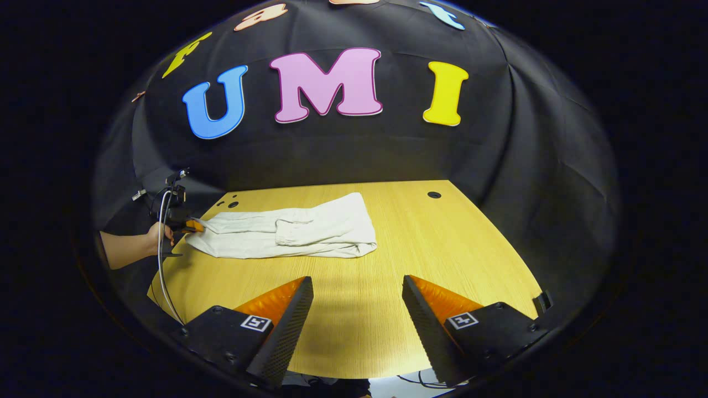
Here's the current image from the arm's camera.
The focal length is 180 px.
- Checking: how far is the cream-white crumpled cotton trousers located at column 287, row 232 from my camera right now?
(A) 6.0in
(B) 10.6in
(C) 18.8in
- (C) 18.8in
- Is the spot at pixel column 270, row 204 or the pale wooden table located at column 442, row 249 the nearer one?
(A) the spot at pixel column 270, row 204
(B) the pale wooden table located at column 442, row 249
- (B) the pale wooden table located at column 442, row 249
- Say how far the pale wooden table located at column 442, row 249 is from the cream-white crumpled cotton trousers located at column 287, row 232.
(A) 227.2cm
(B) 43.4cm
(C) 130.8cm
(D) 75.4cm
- (B) 43.4cm
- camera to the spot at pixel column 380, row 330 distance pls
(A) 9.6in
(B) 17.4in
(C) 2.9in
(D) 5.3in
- (A) 9.6in
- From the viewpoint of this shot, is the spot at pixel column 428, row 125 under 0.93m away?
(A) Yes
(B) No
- (A) Yes
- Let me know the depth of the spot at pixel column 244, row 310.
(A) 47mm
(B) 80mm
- (B) 80mm
